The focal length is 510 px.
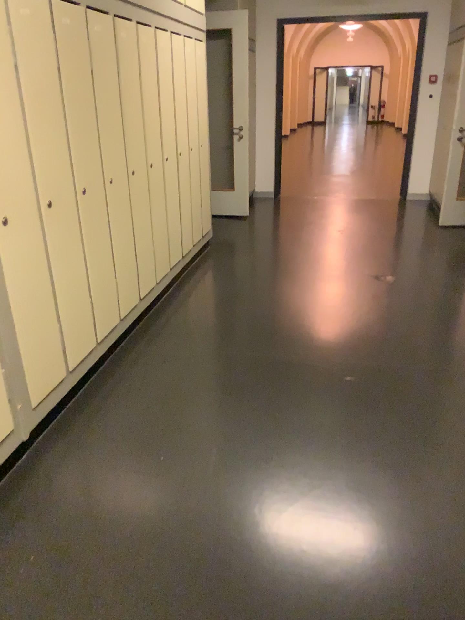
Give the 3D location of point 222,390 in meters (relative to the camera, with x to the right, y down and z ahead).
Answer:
(-0.04, 0.44, 2.60)

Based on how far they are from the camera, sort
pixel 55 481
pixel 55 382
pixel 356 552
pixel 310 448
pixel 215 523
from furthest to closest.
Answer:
pixel 55 382
pixel 310 448
pixel 55 481
pixel 215 523
pixel 356 552

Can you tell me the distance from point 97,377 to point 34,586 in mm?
1246

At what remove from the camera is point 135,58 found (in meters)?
2.91

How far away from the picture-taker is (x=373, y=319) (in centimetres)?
335

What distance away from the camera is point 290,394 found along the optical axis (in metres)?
2.55

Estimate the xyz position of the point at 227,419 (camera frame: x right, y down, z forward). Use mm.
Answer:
(-18, 535, 2371)

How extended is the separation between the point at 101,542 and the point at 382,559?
36.4 inches

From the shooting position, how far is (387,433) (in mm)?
2240

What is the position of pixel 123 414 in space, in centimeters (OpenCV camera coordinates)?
(-51, 52, 241)

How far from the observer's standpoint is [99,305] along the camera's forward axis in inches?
107

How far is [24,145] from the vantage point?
1.95 metres

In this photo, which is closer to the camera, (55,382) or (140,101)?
(55,382)

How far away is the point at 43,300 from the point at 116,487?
0.81 metres

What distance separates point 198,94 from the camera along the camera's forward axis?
4.34 meters

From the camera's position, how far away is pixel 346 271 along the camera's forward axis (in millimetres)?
4223

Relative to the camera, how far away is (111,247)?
9.20 ft

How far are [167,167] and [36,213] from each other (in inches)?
65.7

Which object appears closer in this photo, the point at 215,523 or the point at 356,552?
the point at 356,552

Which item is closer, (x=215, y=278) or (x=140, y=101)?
(x=140, y=101)

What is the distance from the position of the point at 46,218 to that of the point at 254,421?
127 centimetres

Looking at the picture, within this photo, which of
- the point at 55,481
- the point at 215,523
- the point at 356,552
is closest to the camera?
the point at 356,552

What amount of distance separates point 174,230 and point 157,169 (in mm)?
567
